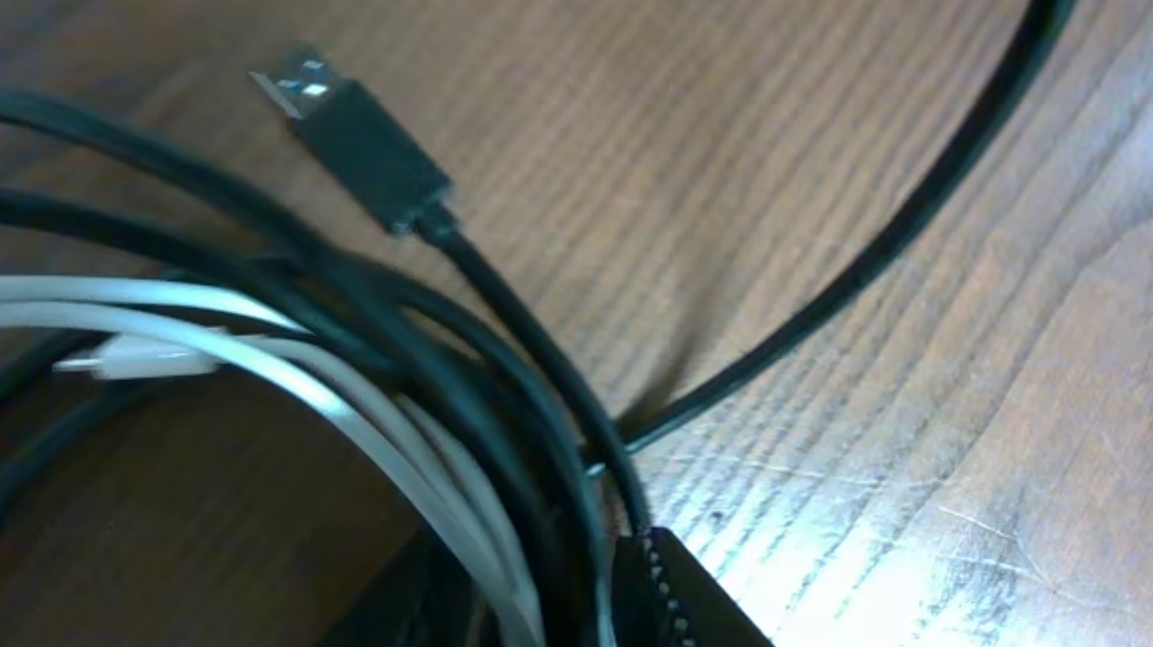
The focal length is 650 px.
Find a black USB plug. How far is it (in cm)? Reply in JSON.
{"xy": [352, 136], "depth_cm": 12.2}
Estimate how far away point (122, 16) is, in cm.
12.2
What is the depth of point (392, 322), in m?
0.101
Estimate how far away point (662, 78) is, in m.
0.134
